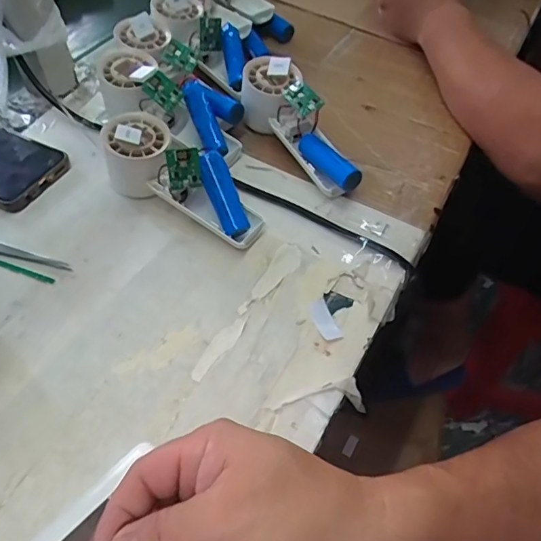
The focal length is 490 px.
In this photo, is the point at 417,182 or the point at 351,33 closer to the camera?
the point at 417,182

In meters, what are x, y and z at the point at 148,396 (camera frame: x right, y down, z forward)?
(-0.084, 0.087, 0.335)

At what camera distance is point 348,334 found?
1.211 feet

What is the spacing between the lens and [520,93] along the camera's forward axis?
0.443 m

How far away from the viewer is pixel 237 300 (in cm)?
38.3

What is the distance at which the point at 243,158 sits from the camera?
474mm

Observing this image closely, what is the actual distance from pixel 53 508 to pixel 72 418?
54mm

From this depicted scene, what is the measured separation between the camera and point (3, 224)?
16.48 inches

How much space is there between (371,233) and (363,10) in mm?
395

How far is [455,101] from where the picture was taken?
1.736ft

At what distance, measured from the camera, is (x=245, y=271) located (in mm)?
402

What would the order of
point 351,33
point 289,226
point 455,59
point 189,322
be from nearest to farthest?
1. point 189,322
2. point 289,226
3. point 455,59
4. point 351,33

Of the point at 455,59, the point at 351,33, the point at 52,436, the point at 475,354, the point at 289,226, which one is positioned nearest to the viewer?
the point at 52,436

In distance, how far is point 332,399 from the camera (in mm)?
338

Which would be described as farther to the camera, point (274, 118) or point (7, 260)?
point (274, 118)

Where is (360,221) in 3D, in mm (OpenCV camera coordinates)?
(79, -43, 434)

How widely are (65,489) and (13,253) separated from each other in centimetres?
19.7

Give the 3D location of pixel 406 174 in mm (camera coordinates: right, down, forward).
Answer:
(131, -92, 474)

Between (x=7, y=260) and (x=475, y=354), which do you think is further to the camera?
(x=475, y=354)

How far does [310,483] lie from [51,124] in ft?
1.446

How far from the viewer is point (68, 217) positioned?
16.77 inches

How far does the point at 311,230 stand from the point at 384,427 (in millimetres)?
510

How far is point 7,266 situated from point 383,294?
30.1cm
